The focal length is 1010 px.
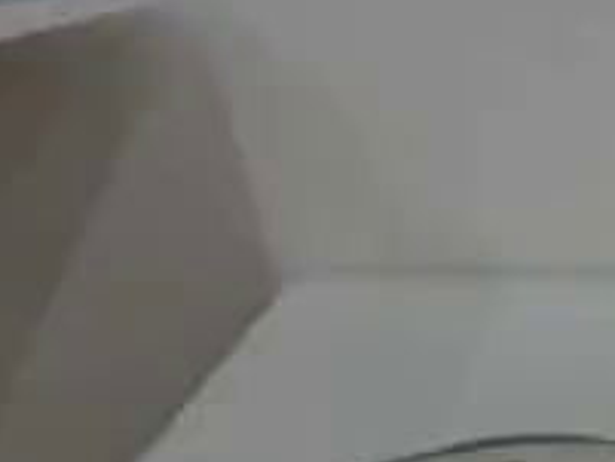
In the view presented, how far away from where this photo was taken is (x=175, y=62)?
0.734 metres

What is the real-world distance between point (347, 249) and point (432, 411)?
0.753 feet

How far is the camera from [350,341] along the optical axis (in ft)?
2.050

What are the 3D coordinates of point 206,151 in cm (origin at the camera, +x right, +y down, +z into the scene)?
(-6.4, -5.5, 74.6)

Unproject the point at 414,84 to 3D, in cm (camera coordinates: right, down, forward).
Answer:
(7.4, -9.8, 68.7)

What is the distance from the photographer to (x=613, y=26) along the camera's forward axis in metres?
0.634

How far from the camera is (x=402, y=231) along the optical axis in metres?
0.719

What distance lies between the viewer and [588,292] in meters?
0.657

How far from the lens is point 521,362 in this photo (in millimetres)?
568

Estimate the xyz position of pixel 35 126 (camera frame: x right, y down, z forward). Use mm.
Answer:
(-181, -71, 779)

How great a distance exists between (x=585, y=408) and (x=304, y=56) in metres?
0.321

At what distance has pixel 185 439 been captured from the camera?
526 millimetres

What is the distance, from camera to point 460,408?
52.4 centimetres

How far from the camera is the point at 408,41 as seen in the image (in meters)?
0.680

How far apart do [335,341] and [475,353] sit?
0.090m

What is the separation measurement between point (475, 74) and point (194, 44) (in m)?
0.191

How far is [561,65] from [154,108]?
0.928 ft
